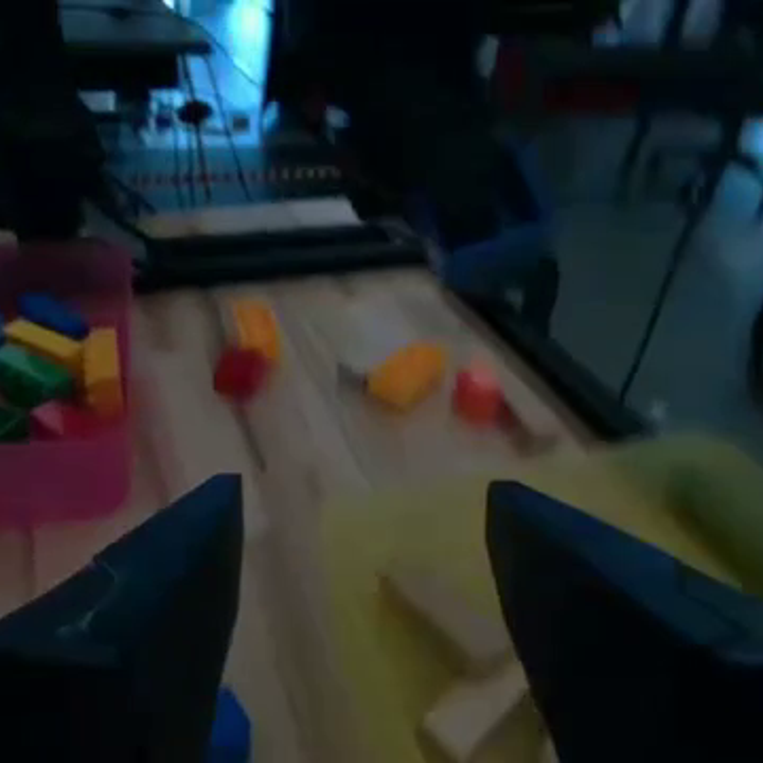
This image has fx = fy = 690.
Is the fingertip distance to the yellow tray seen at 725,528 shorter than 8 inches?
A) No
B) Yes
A
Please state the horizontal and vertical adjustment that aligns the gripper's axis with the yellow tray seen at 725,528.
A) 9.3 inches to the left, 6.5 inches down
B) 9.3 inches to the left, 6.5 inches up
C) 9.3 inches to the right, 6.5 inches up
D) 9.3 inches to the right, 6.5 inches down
D
